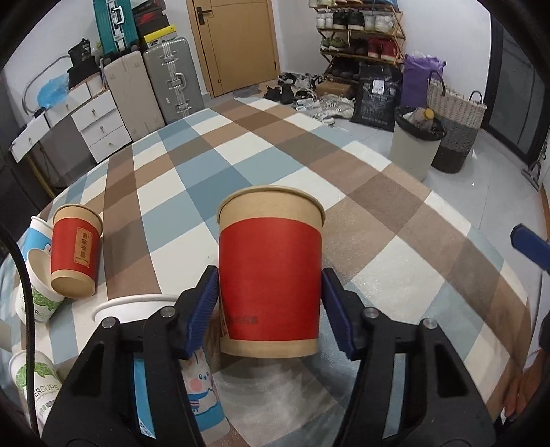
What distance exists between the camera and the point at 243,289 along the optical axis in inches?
3.66

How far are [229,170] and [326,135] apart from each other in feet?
0.49

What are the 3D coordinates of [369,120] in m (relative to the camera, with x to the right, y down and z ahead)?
(0.652, -0.627, 1.176)

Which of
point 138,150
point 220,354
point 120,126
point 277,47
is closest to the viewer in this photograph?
point 220,354

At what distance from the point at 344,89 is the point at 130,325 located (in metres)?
1.69

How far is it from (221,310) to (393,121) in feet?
4.79

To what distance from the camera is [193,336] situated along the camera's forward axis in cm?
6.8

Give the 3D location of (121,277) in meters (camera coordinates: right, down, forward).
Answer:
(-0.149, 0.062, 0.167)

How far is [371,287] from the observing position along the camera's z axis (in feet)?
0.46

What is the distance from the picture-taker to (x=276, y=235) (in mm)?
100

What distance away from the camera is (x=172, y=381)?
0.137 ft

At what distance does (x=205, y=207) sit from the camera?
0.706ft

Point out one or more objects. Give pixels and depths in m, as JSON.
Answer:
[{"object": "cartoon-printed cup", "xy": [203, 389], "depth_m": 0.074}, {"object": "red paper cup", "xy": [271, 275], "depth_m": 0.093}]

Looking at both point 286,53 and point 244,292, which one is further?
point 286,53

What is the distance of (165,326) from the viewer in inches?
2.51

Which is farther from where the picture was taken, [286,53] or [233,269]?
[286,53]

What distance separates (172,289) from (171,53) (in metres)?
1.65

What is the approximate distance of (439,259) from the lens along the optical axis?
0.466 feet
